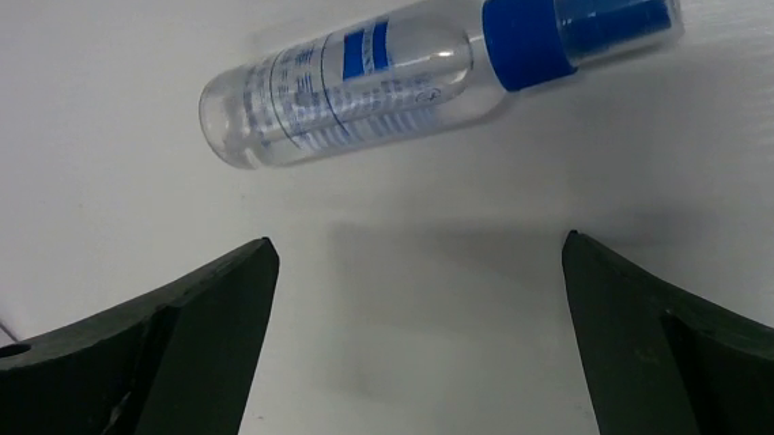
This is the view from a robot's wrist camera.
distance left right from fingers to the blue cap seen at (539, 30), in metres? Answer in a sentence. The lateral offset of the blue cap seen at (539, 30) from the gripper fingertips is 0.028 metres to the right.
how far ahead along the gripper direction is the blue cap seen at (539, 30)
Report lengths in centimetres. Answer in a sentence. The blue cap seen at (539, 30) lies ahead of the gripper tips, along the gripper axis, by 2.2 centimetres.
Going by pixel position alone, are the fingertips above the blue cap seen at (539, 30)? No.
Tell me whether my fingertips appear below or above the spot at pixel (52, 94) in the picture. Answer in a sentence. The fingertips appear below the spot at pixel (52, 94) in the picture.
